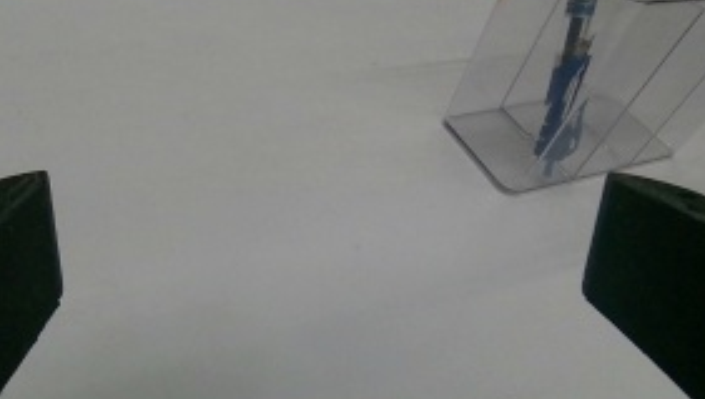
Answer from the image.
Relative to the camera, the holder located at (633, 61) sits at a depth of 23 cm.
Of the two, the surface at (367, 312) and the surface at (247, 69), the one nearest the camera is the surface at (367, 312).
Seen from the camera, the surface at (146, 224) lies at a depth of 21 cm.
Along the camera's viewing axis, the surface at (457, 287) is 23 cm out.
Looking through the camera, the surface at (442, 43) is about 36 cm away.
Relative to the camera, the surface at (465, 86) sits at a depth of 28 cm.
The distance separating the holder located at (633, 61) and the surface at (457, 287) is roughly 11 cm.
